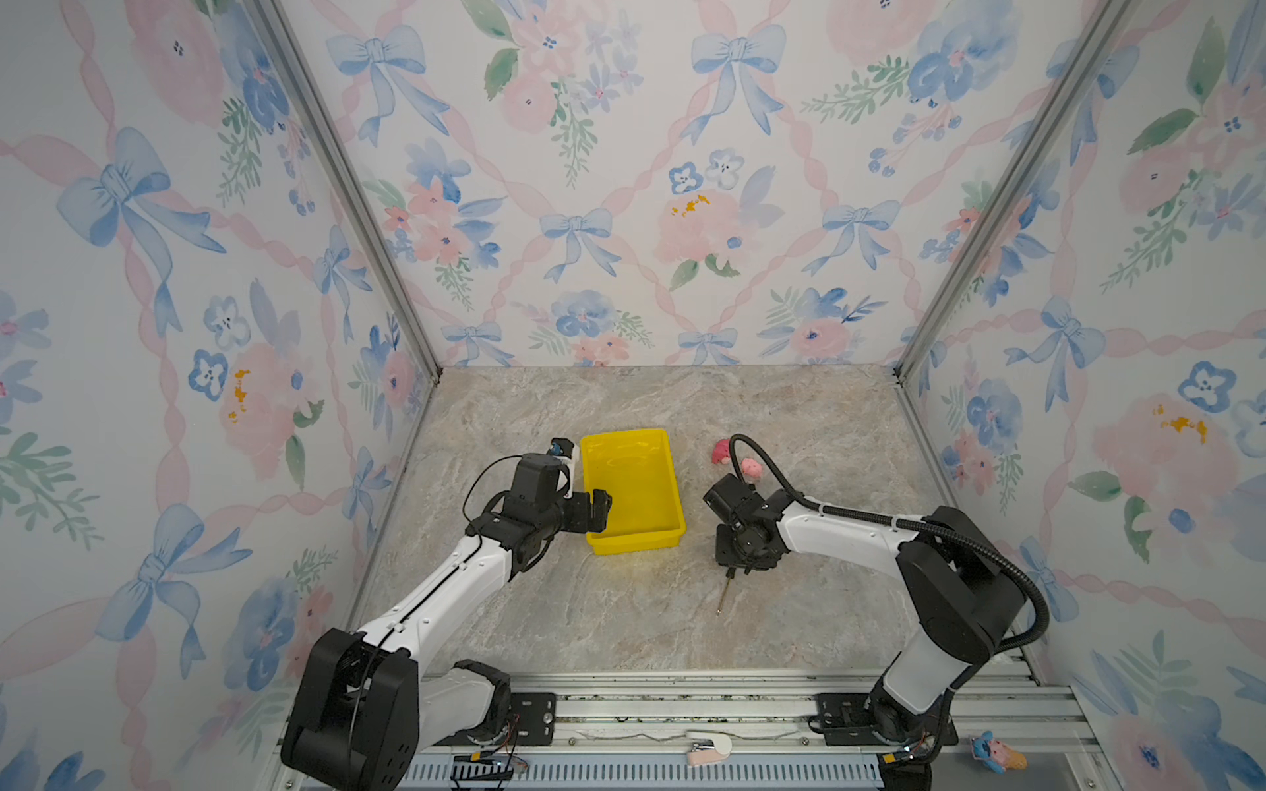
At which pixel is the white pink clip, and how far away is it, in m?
(708, 747), 0.719 m
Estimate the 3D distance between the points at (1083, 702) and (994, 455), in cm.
41.4
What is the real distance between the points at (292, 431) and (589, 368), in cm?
64.9
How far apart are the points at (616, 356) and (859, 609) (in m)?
0.758
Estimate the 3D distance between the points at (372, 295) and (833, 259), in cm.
95.8
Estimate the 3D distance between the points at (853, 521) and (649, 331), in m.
0.733
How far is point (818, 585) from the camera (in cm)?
89.4
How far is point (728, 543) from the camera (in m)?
0.836
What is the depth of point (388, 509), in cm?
103.8
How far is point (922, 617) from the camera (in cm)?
49.7
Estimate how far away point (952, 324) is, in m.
1.089
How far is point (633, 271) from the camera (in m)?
1.050
